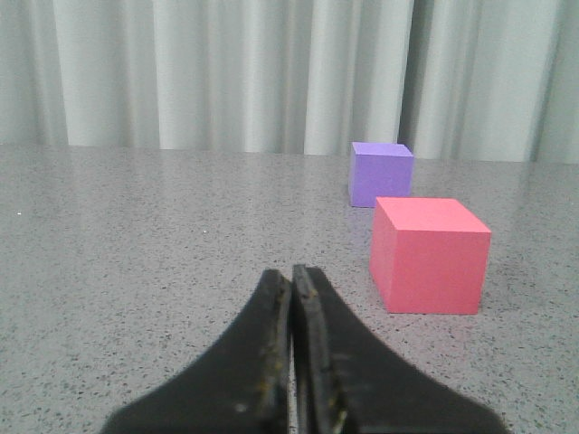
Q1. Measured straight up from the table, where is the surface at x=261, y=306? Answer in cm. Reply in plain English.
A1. Relative to the table, the height of the surface at x=261, y=306 is 11.1cm.

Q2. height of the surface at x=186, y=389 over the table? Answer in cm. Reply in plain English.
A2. Measured up from the table, the surface at x=186, y=389 is at 11.8cm.

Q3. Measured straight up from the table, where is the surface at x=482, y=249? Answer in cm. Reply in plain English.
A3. Measured up from the table, the surface at x=482, y=249 is at 4.8cm.

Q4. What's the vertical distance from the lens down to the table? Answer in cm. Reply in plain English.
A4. The lens's height over the table is 16.6cm.

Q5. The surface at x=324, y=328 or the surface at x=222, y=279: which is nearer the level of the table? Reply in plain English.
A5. The one that's lower is the surface at x=222, y=279.

